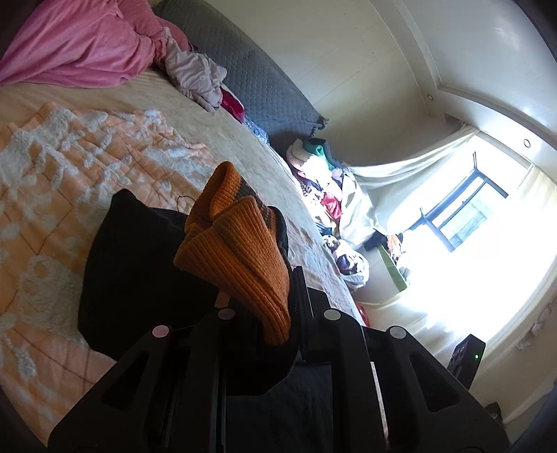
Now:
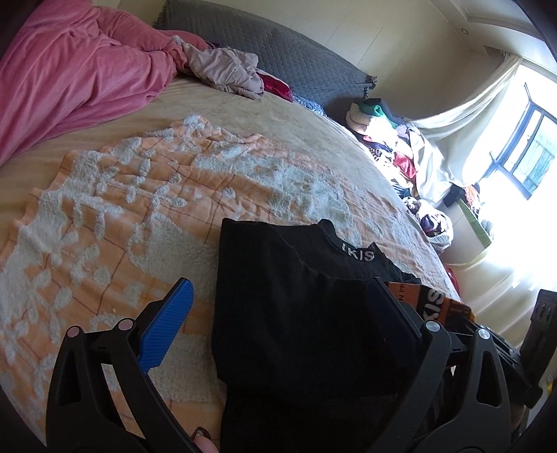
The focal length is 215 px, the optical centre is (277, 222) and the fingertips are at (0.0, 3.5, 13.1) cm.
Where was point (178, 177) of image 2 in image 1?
[129, 159]
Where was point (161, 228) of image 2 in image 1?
[106, 197]
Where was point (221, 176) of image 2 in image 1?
[164, 169]
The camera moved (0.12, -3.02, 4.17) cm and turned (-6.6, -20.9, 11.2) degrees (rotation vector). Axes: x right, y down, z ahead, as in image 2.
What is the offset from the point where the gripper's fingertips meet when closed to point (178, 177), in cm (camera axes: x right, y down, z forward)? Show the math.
Match in image 1: (129, 159)
Lens distortion: too large to triangulate
Estimated depth ~ 26.8 cm
Right of the camera ~ -13.6 cm
Down from the camera ~ -6.1 cm
Offset = (right, down, depth) - fingertips = (-13.6, -6.1, 26.8) - (0.0, 3.5, 13.1) = (-13.6, -9.6, 13.7) cm
Between the fingers? no
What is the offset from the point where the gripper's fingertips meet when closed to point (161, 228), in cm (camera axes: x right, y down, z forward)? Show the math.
Match in image 1: (106, 197)
Lens distortion: too large to triangulate
Estimated depth ~ 21.1 cm
Right of the camera ~ -12.8 cm
Down from the camera ~ 0.7 cm
Offset = (right, down, depth) - fingertips = (-12.8, 0.7, 21.1) - (0.0, 3.5, 13.1) = (-12.8, -2.8, 8.0) cm
Between the fingers? no
